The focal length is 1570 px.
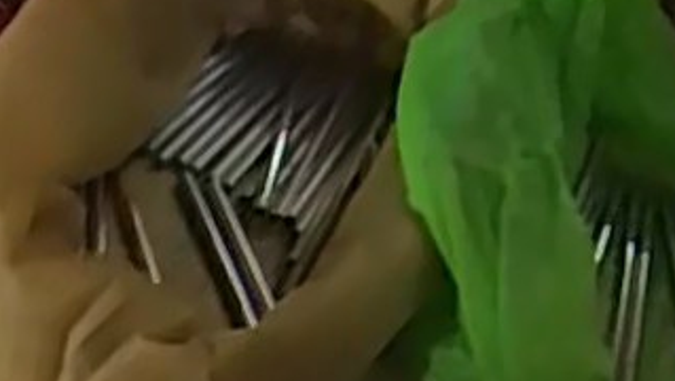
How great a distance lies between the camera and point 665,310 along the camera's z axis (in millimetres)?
632

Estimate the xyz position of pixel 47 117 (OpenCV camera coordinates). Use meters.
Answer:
(-0.117, -0.029, 0.643)

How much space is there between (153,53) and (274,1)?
0.061 m

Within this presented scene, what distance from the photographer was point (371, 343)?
1.783 ft

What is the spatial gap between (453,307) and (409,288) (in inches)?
0.68

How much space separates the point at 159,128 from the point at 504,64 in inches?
5.83

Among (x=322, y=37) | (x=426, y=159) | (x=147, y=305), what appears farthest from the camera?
(x=322, y=37)

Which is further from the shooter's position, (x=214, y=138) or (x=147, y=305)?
(x=214, y=138)

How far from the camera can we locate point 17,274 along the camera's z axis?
505mm

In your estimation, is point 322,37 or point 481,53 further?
point 322,37

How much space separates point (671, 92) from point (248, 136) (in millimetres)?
180

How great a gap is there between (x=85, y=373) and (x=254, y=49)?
0.227 metres

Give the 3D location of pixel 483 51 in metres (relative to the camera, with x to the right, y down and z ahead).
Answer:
(0.055, -0.053, 0.594)

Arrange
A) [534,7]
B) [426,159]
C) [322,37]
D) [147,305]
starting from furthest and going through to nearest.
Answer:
[322,37]
[534,7]
[426,159]
[147,305]

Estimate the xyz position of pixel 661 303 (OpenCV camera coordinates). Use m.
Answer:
(0.133, 0.046, 0.636)

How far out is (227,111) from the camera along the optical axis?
2.201 ft

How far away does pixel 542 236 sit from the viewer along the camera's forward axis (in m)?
0.558

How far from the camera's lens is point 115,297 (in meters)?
0.507

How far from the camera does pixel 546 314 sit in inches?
20.79

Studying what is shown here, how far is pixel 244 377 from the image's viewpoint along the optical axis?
504mm

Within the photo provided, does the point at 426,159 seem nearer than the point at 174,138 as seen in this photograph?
Yes

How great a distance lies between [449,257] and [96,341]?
125mm

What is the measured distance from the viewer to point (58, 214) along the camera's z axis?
551mm
